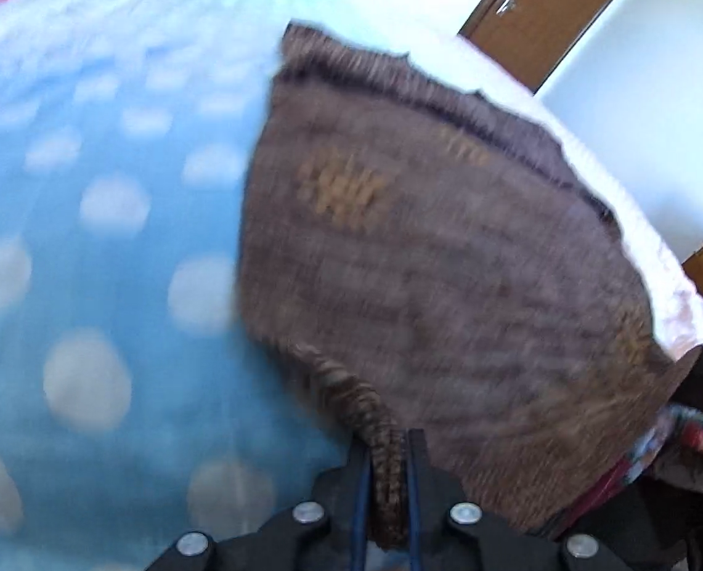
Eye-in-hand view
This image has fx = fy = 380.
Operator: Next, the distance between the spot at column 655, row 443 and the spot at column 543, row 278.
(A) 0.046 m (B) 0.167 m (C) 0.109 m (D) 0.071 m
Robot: B
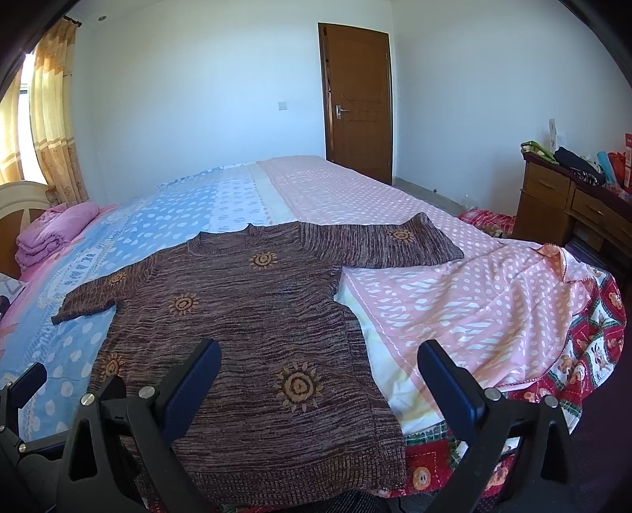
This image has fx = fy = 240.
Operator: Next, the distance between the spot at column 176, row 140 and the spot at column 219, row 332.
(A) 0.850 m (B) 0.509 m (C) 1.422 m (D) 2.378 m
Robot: D
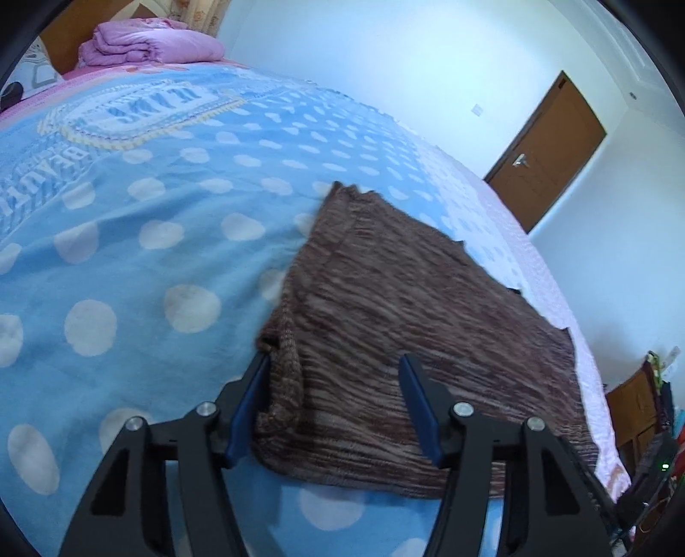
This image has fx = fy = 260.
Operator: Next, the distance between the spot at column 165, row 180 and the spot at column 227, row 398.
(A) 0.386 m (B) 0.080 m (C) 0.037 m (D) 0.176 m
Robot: D
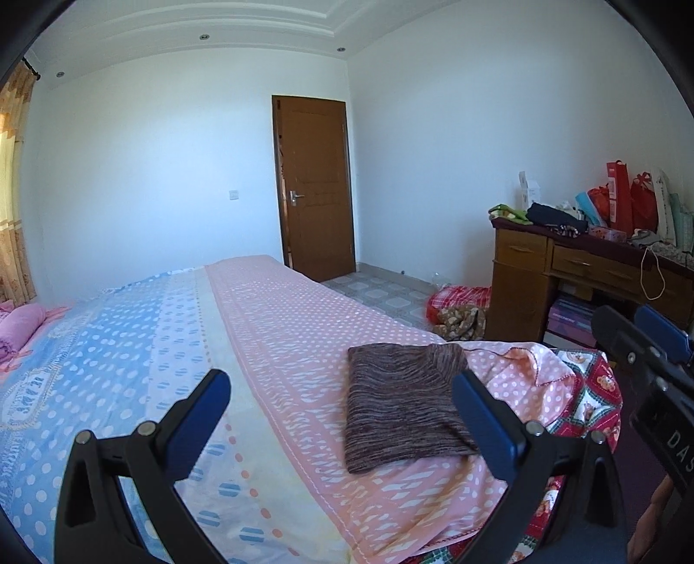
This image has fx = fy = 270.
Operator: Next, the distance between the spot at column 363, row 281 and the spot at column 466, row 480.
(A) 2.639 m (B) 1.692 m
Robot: A
